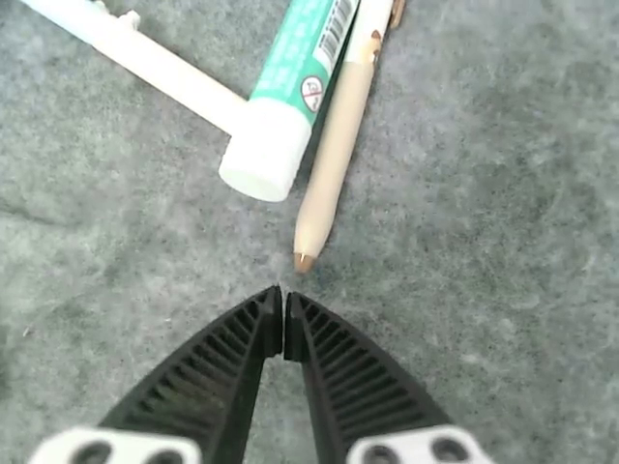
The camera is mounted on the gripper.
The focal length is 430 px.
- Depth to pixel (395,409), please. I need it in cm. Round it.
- 9cm
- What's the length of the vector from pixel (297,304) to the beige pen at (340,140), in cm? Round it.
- 5cm
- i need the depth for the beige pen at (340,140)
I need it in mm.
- 135mm
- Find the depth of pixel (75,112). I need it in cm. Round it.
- 14cm
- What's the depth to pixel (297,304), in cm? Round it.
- 12cm
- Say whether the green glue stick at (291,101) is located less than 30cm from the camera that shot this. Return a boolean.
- true
